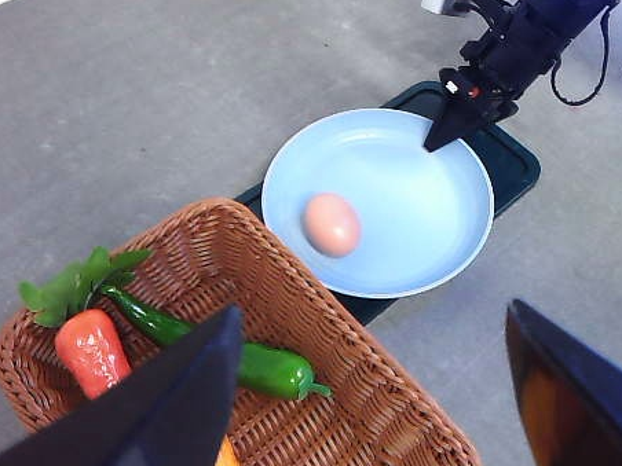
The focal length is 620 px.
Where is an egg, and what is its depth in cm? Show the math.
Location: (330, 223)
Edges: (303, 225), (359, 225)
Span in pixels = 359 - 303 = 56 px
Physical span ~ 4.9 cm
Depth = focal length * physical span / span in pixels = 620 * 4.9 / 56 = 54.2 cm
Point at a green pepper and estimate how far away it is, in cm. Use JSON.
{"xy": [281, 374], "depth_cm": 43.2}
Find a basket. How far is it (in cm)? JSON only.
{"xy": [380, 440], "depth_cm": 43.8}
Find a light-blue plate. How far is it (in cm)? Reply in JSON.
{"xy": [423, 204], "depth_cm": 58.2}
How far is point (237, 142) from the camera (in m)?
0.622
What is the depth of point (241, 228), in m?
0.491
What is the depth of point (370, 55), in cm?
71.0
